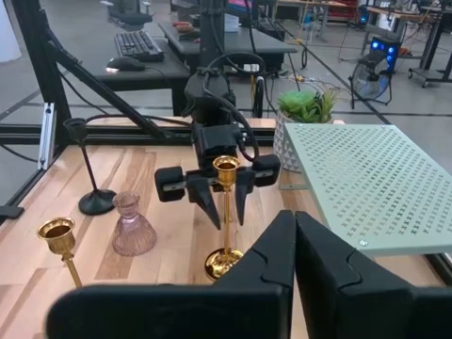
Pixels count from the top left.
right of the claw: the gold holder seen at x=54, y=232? no
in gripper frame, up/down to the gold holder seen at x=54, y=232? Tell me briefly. About 11.3 cm down.
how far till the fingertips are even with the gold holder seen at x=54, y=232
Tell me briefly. Looks like 17.4 cm.
